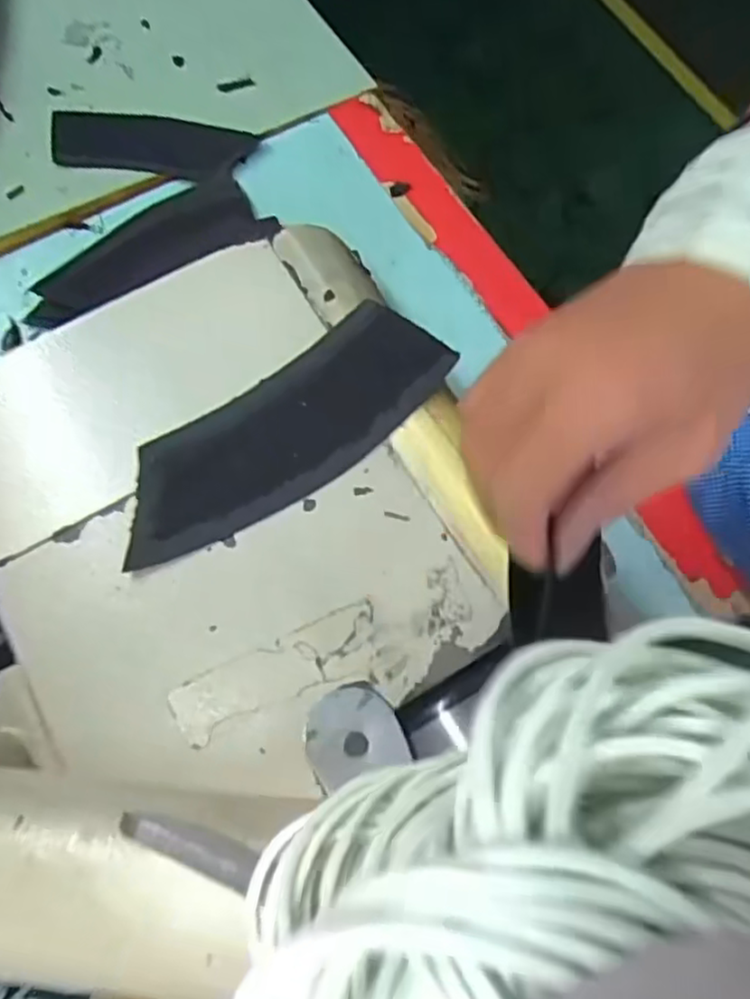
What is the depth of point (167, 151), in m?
0.521
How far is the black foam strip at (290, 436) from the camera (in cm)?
29.0
